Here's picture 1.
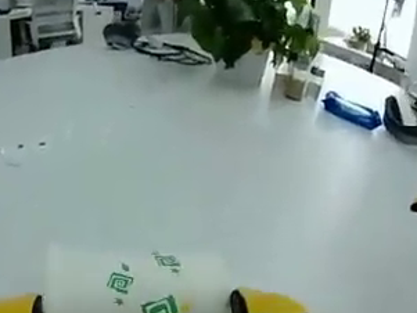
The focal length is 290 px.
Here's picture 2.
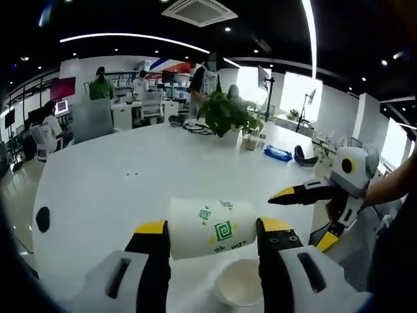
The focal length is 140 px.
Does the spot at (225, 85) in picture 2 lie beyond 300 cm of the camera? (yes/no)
Yes.
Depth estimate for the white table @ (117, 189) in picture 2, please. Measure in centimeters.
36.9 cm.
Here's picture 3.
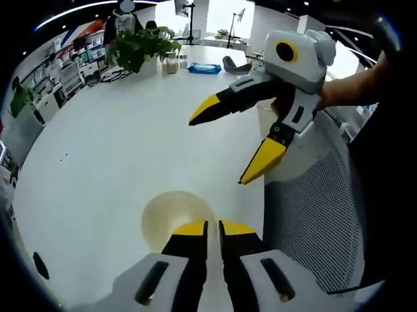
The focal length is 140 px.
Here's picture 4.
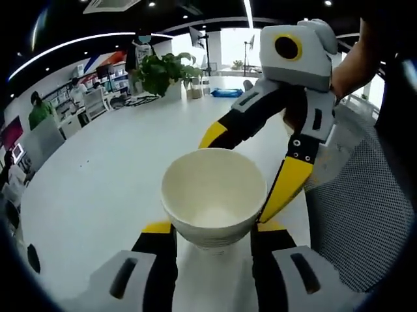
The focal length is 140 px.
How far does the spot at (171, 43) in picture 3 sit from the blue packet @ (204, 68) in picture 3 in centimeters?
22.9 cm.
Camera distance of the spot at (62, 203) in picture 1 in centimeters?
29.8 cm.
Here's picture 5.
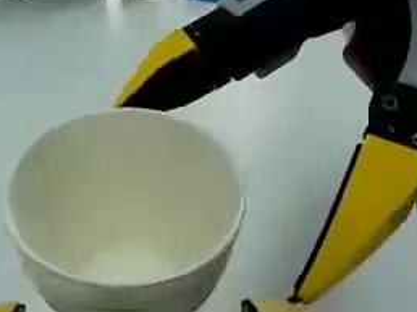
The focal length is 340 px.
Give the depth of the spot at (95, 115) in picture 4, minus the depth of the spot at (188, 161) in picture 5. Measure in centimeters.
182.1 cm.
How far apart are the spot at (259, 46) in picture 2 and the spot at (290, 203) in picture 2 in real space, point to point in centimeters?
505.7 cm.
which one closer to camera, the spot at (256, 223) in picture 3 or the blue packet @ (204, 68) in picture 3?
The spot at (256, 223) in picture 3.
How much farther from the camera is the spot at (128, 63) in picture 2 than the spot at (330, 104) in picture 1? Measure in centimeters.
280.3 cm.
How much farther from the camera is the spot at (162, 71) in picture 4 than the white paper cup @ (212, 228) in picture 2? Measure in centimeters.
45.0 cm.
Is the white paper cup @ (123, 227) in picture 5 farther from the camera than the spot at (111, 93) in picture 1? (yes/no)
No.
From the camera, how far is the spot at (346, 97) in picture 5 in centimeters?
41.7 cm.
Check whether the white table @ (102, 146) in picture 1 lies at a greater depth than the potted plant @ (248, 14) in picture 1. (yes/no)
No.
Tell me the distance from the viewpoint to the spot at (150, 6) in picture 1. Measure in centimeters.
143.8 cm.
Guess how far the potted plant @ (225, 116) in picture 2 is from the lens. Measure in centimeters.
69.2 cm.
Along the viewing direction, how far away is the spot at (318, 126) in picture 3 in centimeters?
22.0 cm.
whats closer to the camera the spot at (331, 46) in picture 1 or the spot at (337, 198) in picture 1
The spot at (337, 198) in picture 1.
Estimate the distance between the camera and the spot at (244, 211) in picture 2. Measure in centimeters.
11.5 cm.
